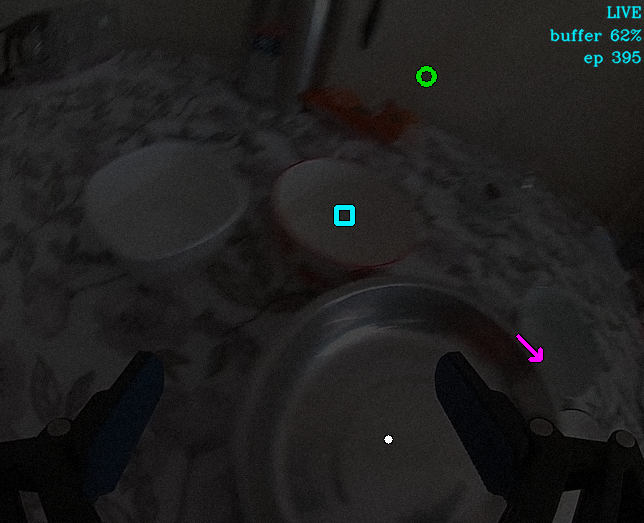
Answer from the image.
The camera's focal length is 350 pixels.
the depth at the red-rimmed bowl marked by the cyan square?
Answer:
324 millimetres
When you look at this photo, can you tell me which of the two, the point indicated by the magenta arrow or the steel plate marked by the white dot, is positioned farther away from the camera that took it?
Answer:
the point indicated by the magenta arrow
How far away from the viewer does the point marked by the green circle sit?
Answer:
502 millimetres
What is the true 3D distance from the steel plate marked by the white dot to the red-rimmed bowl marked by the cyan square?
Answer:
203 millimetres
